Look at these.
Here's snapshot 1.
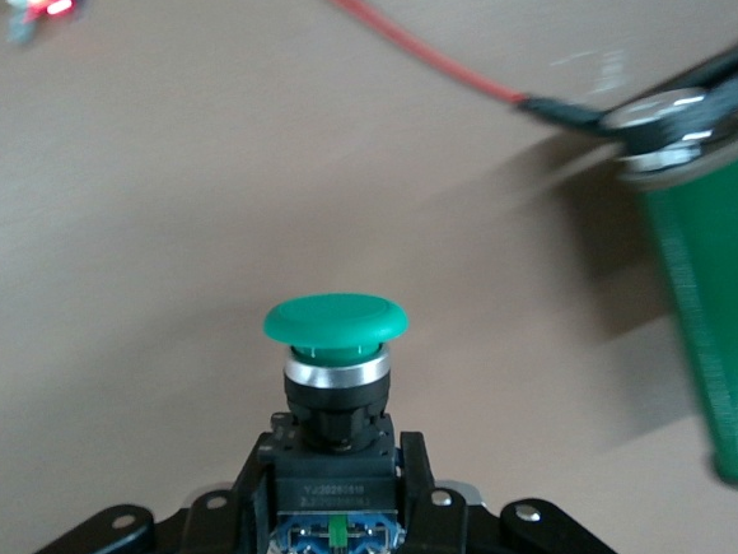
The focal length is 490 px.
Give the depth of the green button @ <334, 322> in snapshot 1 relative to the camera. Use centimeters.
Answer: Roughly 12.9 cm.
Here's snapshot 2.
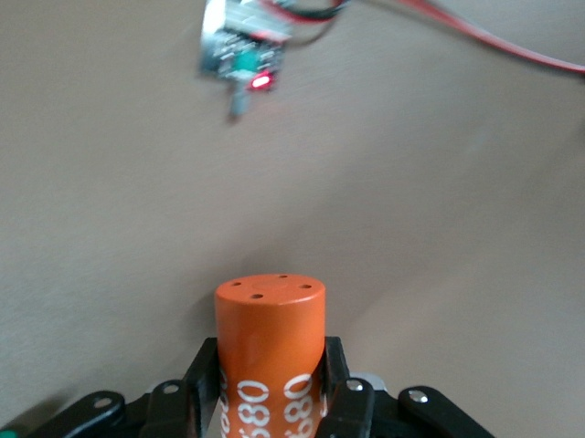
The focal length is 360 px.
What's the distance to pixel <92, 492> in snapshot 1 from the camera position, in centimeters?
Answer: Roughly 27.5 cm.
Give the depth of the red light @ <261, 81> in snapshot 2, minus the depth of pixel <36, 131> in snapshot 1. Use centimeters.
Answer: -4.7 cm.
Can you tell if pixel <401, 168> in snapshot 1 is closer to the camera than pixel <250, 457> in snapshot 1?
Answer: No.
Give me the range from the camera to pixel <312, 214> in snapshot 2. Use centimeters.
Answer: Roughly 18.1 cm.
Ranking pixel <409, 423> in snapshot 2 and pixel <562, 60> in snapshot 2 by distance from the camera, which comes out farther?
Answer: Pixel <562, 60> in snapshot 2.
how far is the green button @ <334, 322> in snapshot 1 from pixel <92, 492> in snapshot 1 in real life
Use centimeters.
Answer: Roughly 23.3 cm.
